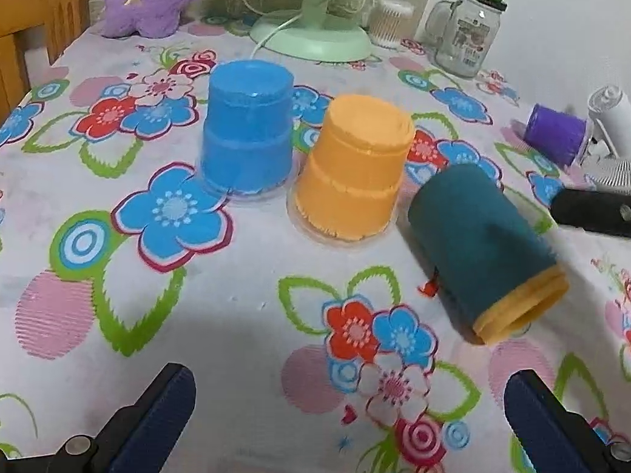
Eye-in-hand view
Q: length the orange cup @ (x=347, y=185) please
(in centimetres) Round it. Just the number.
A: 9
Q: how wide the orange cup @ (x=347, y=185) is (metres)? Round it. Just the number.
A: 0.06
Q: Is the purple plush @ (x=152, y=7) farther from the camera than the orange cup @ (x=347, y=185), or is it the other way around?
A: purple plush
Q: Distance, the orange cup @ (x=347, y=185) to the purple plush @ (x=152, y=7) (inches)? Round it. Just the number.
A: 16
